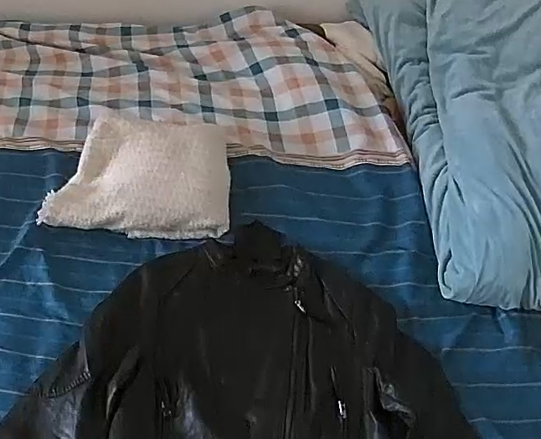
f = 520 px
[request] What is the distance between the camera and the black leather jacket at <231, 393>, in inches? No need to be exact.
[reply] about 34 in
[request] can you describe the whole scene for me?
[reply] a black jacket with zips lies spread out on a dark blue cloth with thin pale stripes. above it is a folded off-white textile, and a soft light blue folded fabric sits on the right. along the top there's a checked cloth in white, orange and blue-green.
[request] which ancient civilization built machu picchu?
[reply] the inca
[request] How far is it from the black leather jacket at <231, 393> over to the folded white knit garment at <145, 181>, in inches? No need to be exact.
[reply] about 19 in
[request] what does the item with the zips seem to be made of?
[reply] it looks like leather, or something made to look like it.
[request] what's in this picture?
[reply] a black jacket, a folded cream-colored textile and a folded light blue fabric are laid out on blue striped and checked cloth.
